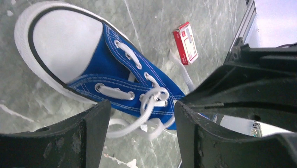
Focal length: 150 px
Check the length of the small red-and-white packet at <185, 42>.
(A) 7.2 cm
(B) 4.1 cm
(C) 22.7 cm
(D) 12.8 cm
A
Checking: how far is the small red-and-white packet at <185, 42> from my camera right now?
(A) 42.5 cm
(B) 27.6 cm
B
